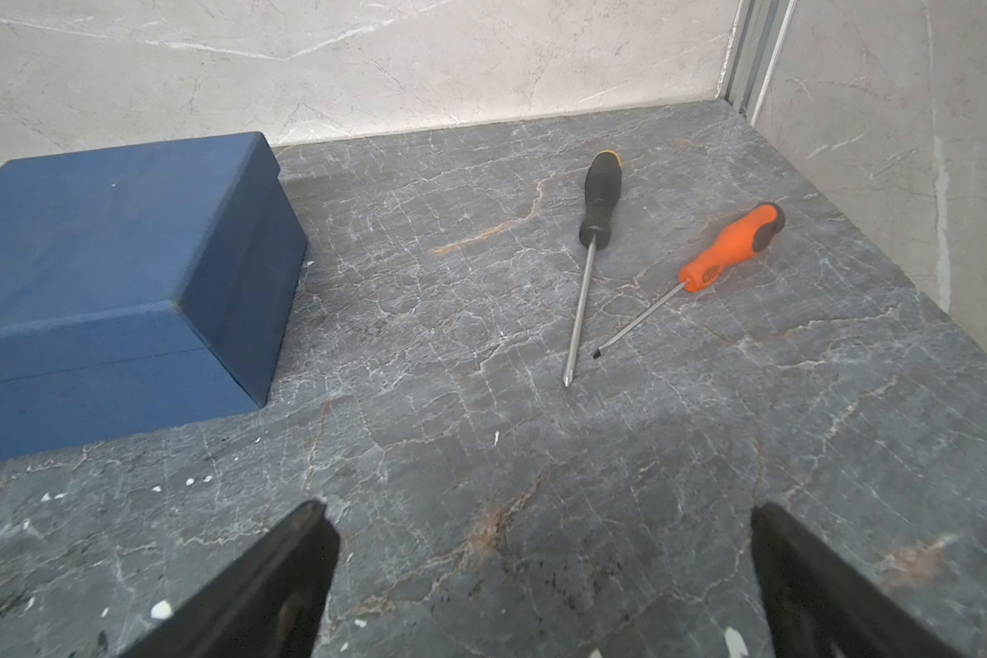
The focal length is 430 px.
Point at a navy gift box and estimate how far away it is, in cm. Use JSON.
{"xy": [129, 254], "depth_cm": 18.1}
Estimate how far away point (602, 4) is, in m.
0.400
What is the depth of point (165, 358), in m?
0.178
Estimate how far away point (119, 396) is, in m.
0.188
